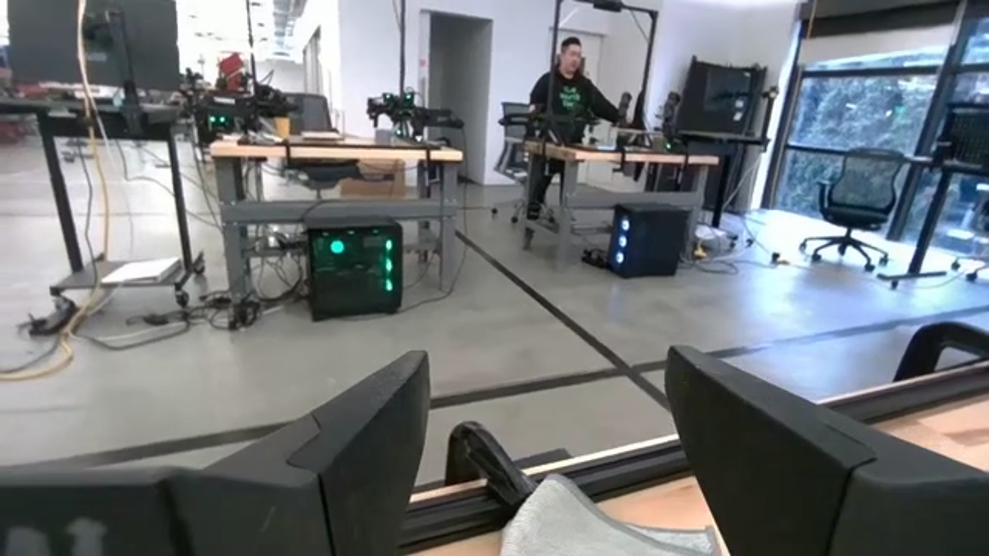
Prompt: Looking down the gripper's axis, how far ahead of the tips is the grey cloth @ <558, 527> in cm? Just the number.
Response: 12.4

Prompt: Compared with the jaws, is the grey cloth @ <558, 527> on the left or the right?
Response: right

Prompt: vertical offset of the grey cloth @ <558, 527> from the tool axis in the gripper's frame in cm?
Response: down: 17.3

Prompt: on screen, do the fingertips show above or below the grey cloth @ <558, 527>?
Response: above

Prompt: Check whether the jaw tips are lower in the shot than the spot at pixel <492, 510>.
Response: no

